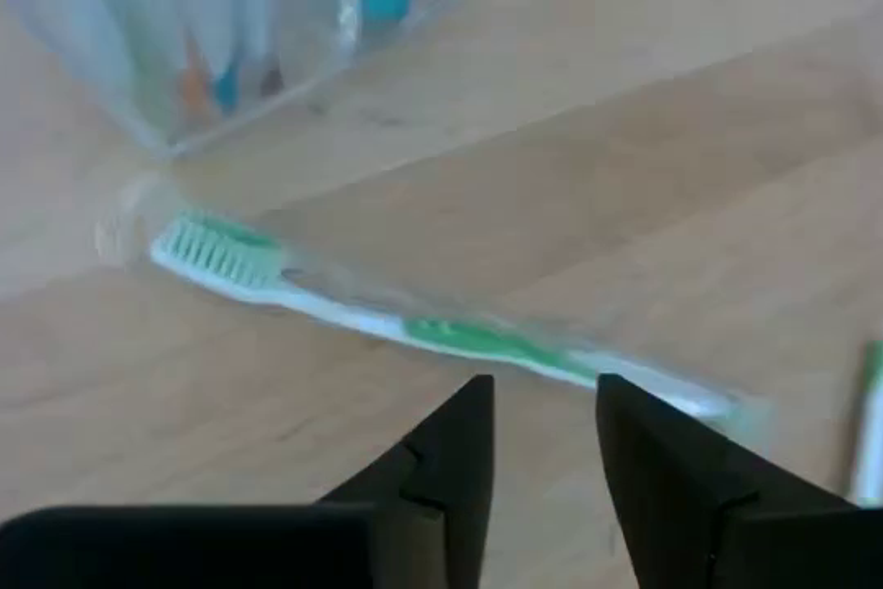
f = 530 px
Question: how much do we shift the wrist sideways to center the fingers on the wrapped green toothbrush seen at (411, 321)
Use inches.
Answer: Just about 1.3 inches left.

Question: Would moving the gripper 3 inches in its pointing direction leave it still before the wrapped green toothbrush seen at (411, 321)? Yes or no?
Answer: no

